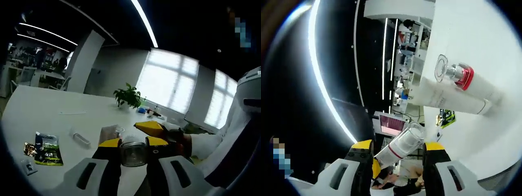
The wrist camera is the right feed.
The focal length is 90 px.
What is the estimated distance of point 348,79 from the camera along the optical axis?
2372mm

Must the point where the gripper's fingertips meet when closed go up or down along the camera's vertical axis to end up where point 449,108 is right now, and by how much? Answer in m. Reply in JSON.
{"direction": "up", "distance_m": 0.043}

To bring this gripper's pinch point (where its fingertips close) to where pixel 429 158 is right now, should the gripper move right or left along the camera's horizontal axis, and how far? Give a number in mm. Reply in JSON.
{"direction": "right", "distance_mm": 19}

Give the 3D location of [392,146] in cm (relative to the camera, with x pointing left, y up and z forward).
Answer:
(0.6, -5.4, 9.6)

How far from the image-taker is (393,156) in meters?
0.095

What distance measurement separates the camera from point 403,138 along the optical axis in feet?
0.302

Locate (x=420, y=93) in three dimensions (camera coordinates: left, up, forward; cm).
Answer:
(-4.0, 1.4, 13.7)

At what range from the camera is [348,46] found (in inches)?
73.62

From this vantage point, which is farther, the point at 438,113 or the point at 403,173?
the point at 403,173

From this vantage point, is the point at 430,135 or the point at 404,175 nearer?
the point at 430,135

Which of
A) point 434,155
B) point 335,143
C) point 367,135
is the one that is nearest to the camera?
point 434,155

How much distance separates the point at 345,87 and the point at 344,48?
1.217 m

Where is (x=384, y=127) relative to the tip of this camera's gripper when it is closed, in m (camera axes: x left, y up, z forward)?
(0.133, -0.201, 0.715)

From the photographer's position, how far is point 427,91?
0.130 meters

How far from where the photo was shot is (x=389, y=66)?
5.538 metres

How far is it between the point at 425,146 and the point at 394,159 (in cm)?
4.5

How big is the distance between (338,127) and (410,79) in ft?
9.077

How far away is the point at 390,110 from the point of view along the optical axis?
5932mm

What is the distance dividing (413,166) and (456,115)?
1.679 metres

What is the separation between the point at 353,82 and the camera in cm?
268.7

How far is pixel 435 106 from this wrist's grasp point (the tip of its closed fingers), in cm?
7.8

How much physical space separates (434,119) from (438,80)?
0.418 meters

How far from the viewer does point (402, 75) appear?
5.772 metres

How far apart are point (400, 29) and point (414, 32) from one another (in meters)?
2.154

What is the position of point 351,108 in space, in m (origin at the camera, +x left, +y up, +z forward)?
(0.352, -0.044, 0.594)

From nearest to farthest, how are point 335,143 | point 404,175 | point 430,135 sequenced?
1. point 430,135
2. point 404,175
3. point 335,143
